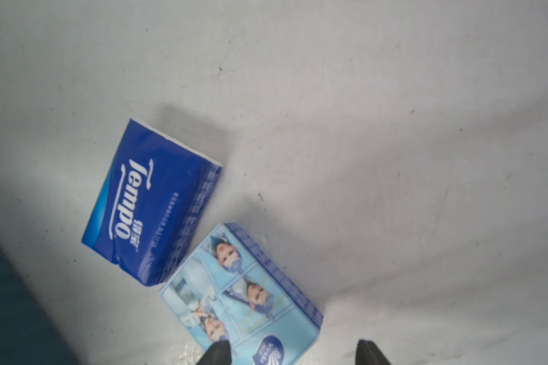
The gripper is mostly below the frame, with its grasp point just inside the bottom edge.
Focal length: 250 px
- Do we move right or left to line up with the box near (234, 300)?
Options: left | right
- left
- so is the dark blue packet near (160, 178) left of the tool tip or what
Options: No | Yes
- Yes
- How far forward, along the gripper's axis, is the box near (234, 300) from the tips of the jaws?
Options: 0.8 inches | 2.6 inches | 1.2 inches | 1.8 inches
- 1.2 inches
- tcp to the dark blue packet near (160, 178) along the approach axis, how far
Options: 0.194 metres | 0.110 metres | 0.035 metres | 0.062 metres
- 0.062 metres
